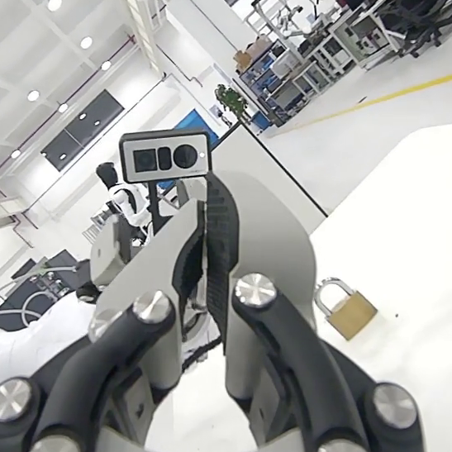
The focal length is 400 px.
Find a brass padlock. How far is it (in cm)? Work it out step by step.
Location: (352, 313)
Opposite edges: (327, 320), (355, 291)
Size in pixels = sqrt((355 - 327)^2 + (320 - 291)^2) = 40 px
Physical size: about 4.0 cm
Distance from the camera = focal length * physical size / size in pixels = 400 * 4.0 / 40 = 40.0 cm
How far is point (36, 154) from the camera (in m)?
6.854
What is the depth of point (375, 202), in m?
0.572
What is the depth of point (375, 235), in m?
0.508
